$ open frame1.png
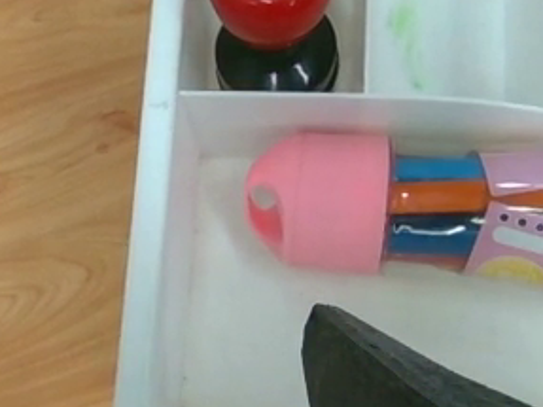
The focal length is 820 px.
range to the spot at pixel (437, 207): 0.24 m.
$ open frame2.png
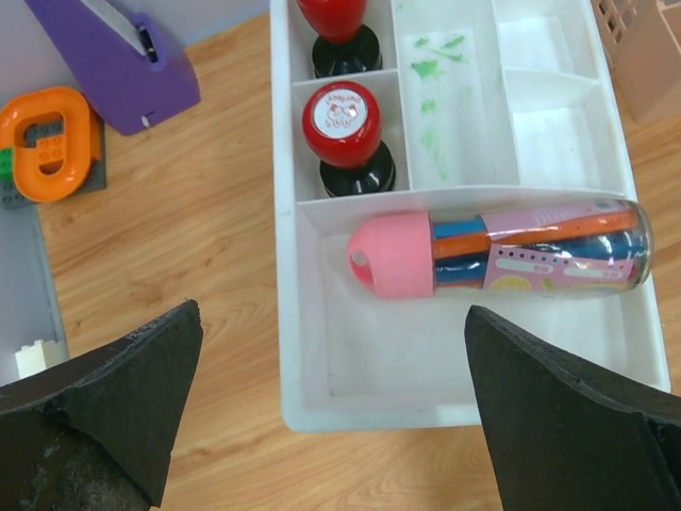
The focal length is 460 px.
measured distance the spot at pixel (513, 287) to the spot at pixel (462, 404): 0.07 m.
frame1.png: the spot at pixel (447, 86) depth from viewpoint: 0.30 m.
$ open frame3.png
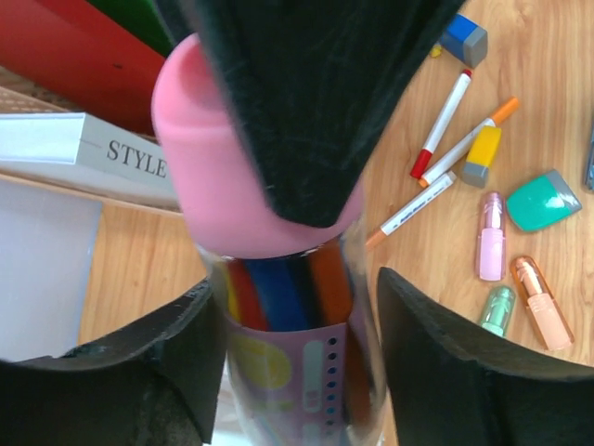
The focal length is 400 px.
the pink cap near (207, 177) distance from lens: 0.07 m.
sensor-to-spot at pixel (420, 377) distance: 0.09 m.
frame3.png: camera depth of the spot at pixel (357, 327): 0.10 m.
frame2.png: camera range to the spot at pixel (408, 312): 0.25 m.
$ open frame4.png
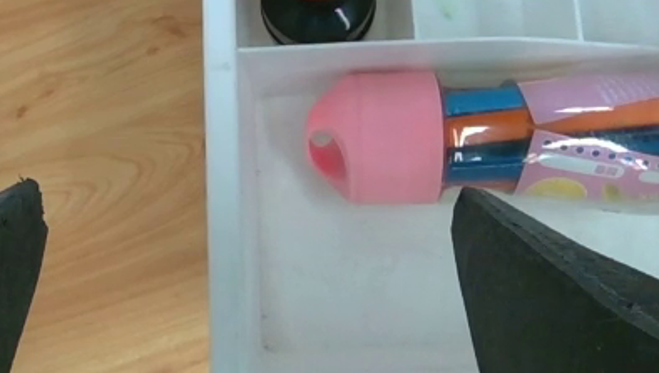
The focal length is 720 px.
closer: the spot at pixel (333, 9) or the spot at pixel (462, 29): The spot at pixel (333, 9).
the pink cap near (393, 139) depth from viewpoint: 0.22 m.
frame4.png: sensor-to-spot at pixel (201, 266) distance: 0.45 m.
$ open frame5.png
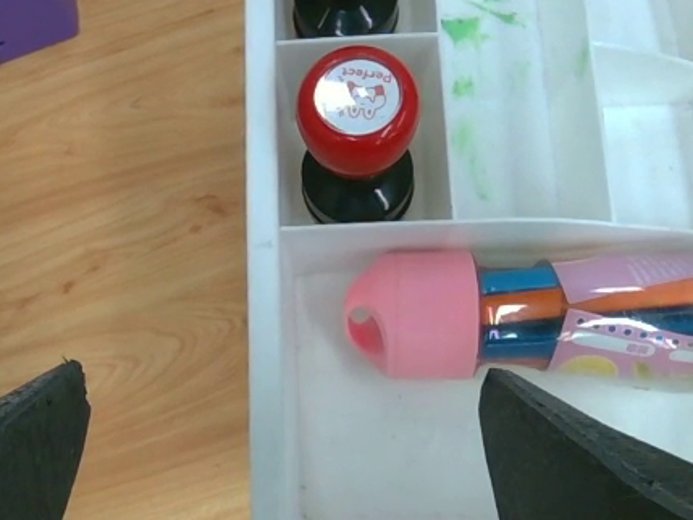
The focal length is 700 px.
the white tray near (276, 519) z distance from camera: 0.19 m.
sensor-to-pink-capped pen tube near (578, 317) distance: 0.22 m.
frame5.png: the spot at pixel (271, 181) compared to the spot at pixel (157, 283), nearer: The spot at pixel (271, 181).
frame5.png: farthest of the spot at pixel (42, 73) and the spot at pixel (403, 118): The spot at pixel (42, 73).
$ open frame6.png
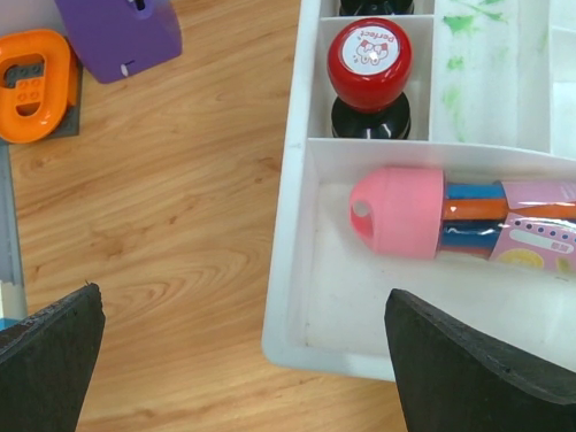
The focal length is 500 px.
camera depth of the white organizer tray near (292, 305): 0.21 m.
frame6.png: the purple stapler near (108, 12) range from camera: 0.48 m.
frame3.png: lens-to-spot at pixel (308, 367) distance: 0.10 m.
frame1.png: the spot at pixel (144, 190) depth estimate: 0.23 m.
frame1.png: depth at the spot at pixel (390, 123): 0.25 m.
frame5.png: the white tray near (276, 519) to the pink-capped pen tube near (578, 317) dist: 0.11 m.
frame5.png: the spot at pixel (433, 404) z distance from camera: 0.25 m.
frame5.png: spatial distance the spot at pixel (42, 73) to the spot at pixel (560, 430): 0.50 m.
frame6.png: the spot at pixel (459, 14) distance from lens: 0.29 m.
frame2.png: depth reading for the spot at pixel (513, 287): 0.22 m.
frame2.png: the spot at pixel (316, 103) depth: 0.20 m.
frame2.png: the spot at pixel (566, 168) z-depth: 0.25 m.
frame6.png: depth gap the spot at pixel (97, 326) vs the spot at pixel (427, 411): 0.02 m.
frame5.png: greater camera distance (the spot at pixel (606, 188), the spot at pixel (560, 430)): The spot at pixel (606, 188).
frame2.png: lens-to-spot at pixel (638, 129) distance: 0.46 m.
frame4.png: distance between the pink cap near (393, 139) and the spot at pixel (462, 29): 0.07 m.
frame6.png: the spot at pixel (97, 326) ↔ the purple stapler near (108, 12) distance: 0.43 m.
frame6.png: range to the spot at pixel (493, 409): 0.09 m.
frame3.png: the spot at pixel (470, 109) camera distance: 0.41 m.
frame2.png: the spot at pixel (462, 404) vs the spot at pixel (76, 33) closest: The spot at pixel (462, 404).
